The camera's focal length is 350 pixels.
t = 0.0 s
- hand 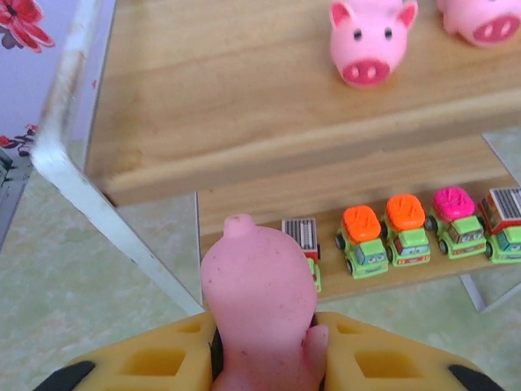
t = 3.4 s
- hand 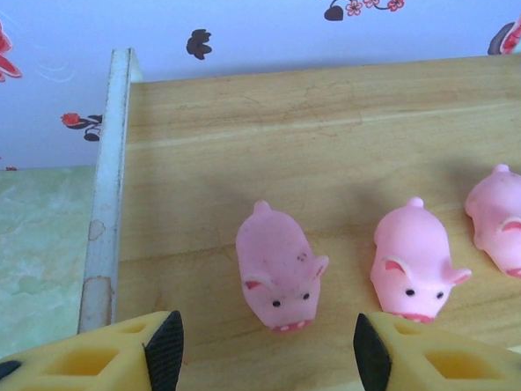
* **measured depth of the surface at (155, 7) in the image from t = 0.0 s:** 21 centimeters
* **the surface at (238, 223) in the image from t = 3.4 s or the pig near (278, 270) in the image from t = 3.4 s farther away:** The surface at (238, 223) in the image from t = 3.4 s
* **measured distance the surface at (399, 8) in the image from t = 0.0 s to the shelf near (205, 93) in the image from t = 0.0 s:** 9 centimeters
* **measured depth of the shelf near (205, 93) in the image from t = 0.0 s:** 16 centimeters
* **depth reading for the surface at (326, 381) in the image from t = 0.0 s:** 7 centimeters
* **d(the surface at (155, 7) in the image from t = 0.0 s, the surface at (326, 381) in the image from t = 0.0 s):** 22 centimeters
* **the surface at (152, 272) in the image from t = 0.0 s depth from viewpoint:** 18 centimeters
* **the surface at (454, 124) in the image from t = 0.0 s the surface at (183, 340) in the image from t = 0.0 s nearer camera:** The surface at (183, 340) in the image from t = 0.0 s
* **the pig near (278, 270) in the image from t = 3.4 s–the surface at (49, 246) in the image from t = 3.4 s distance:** 51 centimeters
